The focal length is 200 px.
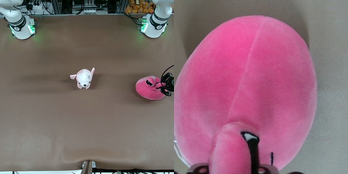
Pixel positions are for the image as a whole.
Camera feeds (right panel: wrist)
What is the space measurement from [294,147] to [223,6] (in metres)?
0.17

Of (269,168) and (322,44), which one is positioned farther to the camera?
(322,44)

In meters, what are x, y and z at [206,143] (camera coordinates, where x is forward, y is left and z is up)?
(0.153, 0.043, -0.044)

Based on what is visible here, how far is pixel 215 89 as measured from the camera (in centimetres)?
15.3

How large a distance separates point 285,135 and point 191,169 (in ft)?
0.25

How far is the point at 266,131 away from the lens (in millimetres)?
146

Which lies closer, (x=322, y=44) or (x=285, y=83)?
(x=285, y=83)

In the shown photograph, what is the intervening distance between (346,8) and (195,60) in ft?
0.52

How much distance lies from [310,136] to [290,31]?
172 millimetres

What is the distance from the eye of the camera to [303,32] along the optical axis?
0.738ft

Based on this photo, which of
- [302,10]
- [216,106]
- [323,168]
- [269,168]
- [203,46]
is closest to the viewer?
[269,168]

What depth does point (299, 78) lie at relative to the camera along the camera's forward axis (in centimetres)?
16.6

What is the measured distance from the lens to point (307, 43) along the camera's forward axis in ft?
0.75

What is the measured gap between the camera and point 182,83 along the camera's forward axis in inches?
6.70

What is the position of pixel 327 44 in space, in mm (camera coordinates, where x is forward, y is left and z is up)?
(227, -75, 47)

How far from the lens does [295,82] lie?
0.16m

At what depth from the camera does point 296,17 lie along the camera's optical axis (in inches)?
8.61
